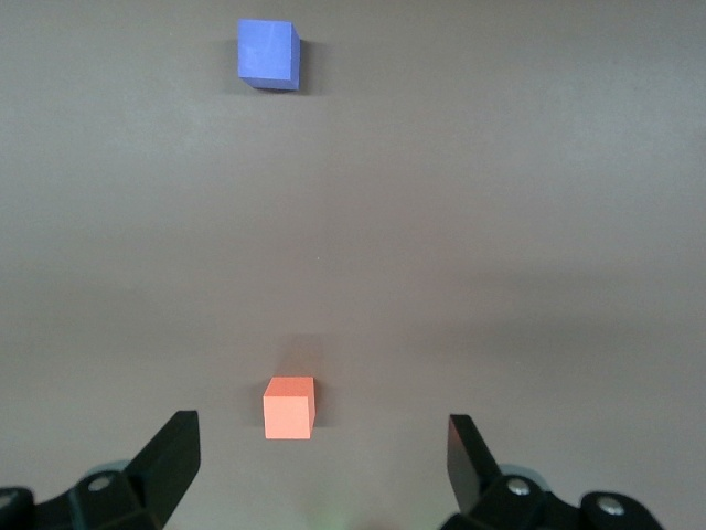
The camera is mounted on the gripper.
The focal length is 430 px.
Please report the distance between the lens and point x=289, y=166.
around 556 mm
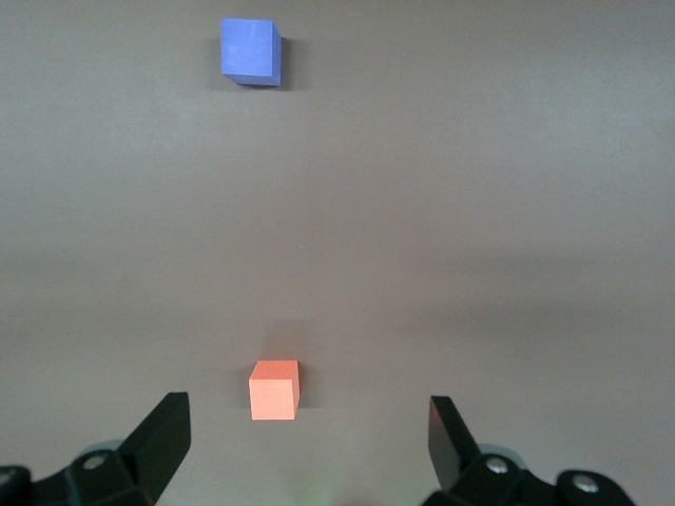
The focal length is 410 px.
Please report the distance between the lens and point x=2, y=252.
around 584 mm
